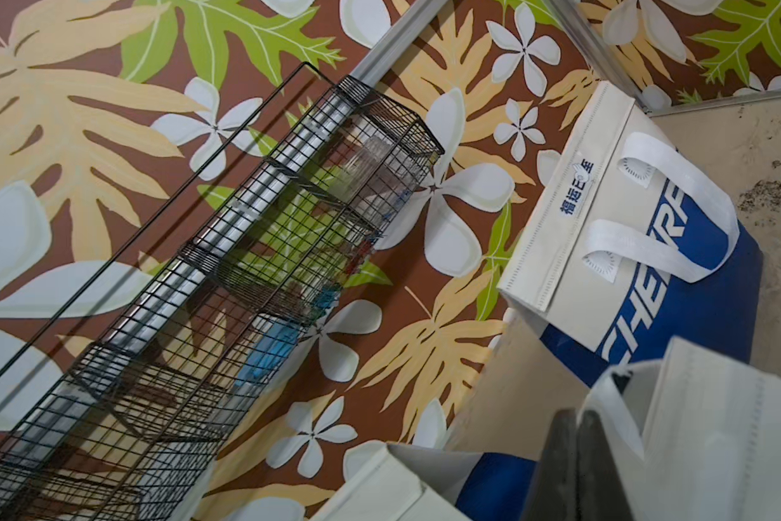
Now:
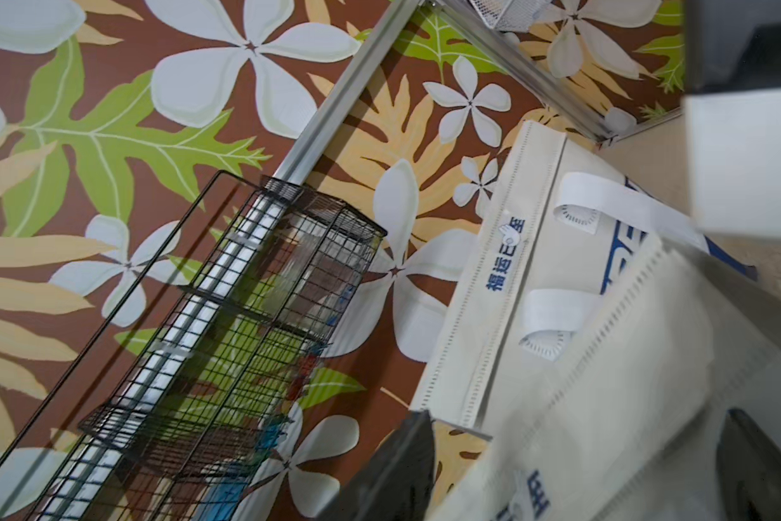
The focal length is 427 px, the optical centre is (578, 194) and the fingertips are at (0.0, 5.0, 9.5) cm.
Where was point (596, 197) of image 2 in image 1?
[654, 157]
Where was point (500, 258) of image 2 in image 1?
[572, 189]
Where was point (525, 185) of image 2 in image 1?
[597, 134]
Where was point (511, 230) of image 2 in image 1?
[581, 169]
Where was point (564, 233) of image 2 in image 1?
[623, 181]
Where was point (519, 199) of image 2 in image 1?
[591, 145]
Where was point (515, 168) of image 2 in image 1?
[590, 117]
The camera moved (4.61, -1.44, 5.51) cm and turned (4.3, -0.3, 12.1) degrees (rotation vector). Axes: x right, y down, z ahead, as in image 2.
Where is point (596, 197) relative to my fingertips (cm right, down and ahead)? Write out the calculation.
Match in image 1: (654, 157)
Lens distortion: small
With the camera's turn undone = (654, 157) rotated by (-4.3, 0.3, -12.1) degrees = (650, 174)
Disparity in x = 650 - 596 = 54 px
Pixels from centre = 650 - 578 = 72 px
Depth = (focal length * move right - pixels from centre * move ahead) / disparity = (427 * 4.61 - 72 * 5.51) / 54 = (1968.47 - 396.72) / 54 = 1571.75 / 54 = 29.1 cm
Right of the camera = (x - centre x) * depth / focal length = (596 - 578) * 29.1 / 427 = 1.2 cm
Down from the camera = (y - centre y) * depth / focal length = (197 - 194) * 29.1 / 427 = 0.2 cm
Offset = (right, down, depth) - fingertips = (1.2, 0.2, 29.1) - (0.0, 5.0, 9.5) = (1.2, -4.8, 19.6) cm
If I closed now, would that point be between the fingertips? no
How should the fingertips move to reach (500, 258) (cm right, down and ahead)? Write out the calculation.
Match in image 1: (572, 189)
Lens distortion: small
With the camera's turn undone = (572, 189) rotated by (-4.3, 0.3, -12.1) degrees = (577, 222)
Disparity in x = 577 - 500 = 77 px
Pixels from centre = 577 - 578 = -1 px
Depth = (focal length * move right - pixels from centre * move ahead) / disparity = (427 * 4.61 - (-1) * 5.51) / 77 = (1968.47 - (-5.51)) / 77 = 1973.98 / 77 = 25.6 cm
Right of the camera ≈ -4.7 cm
Down from the camera ≈ 3.6 cm
Offset = (right, down, depth) - fingertips = (-4.7, 3.6, 25.6) - (0.0, 5.0, 9.5) = (-4.7, -1.4, 16.1) cm
If I closed now, would that point be between the fingertips? no
